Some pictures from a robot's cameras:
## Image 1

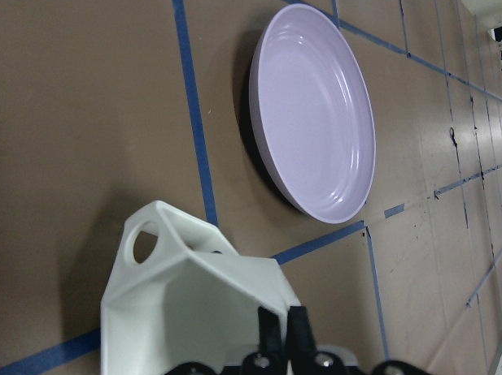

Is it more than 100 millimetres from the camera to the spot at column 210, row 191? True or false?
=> true
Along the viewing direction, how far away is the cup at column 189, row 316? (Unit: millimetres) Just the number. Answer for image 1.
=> 191
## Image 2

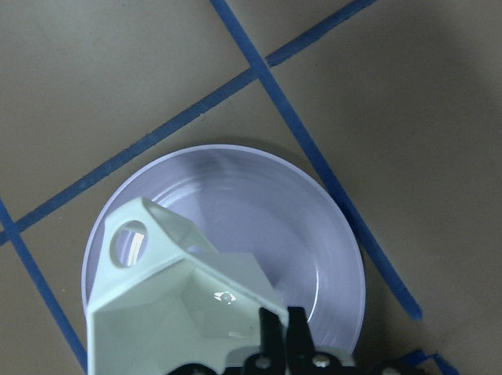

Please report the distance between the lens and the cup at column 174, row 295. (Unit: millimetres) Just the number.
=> 200
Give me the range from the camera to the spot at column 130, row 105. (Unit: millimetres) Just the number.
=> 293
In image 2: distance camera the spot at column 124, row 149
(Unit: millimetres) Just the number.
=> 294
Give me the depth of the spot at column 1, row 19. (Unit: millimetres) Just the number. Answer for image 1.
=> 177
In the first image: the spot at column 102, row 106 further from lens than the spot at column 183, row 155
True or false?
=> false
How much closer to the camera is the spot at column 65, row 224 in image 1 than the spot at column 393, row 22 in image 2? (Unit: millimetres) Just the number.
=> 77
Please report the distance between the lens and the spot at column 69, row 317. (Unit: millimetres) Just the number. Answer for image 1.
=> 185
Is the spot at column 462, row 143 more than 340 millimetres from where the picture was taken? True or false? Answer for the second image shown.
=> false
